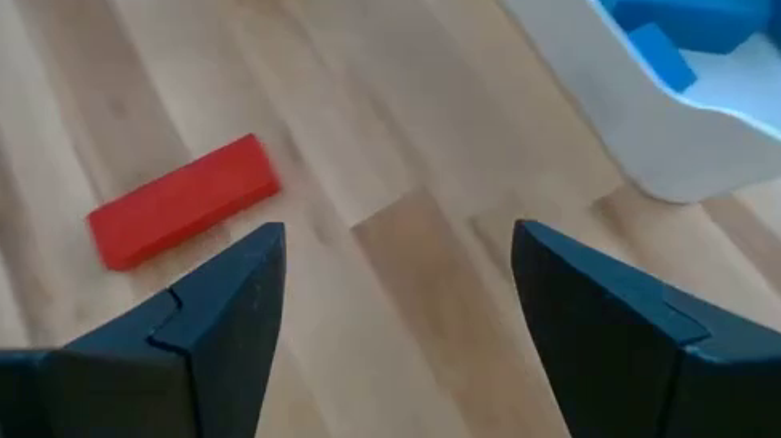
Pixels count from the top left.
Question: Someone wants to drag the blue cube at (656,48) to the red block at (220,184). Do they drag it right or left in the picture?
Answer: Left

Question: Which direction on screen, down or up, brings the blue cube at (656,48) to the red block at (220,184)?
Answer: Down

